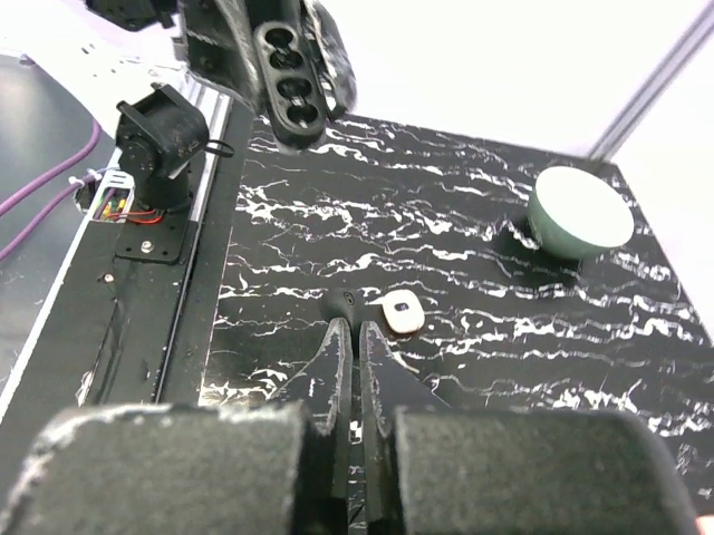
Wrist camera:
> Along the viewing direction, how far away is pixel (x=77, y=200)?
About 53.4 cm.
> How far is pixel (x=125, y=383) from me, looking through this camera?
About 42.5 cm.
> Camera distance of pixel (x=538, y=41)?
About 70.7 cm.
> From the camera, how far is pixel (x=494, y=382)?
About 51.9 cm.
> What's the distance to pixel (x=118, y=421) from the camera position?
About 3.4 cm.
> Please tell me the depth of pixel (x=106, y=290) as seen from the camera.
About 47.4 cm.
